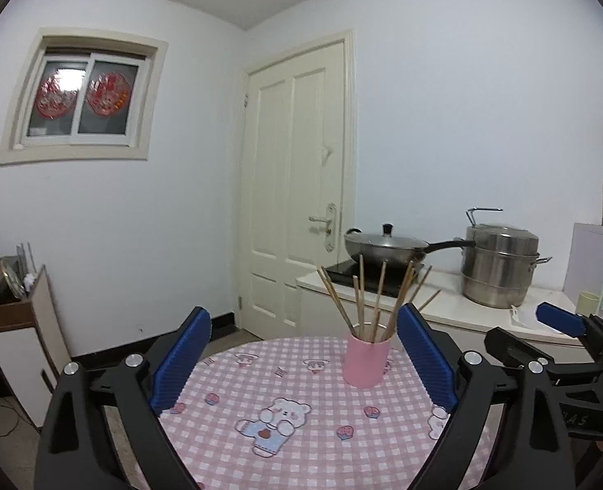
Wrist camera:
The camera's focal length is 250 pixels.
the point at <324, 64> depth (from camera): 1.21 m
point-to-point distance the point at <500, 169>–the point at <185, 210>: 1.78 m
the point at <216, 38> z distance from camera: 1.39 m
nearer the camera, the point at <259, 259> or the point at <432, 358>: the point at <432, 358>
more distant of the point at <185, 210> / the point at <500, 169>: the point at <185, 210>
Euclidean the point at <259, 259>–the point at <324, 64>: 1.33 m
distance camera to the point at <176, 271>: 1.56 m
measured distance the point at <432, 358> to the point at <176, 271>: 1.74 m
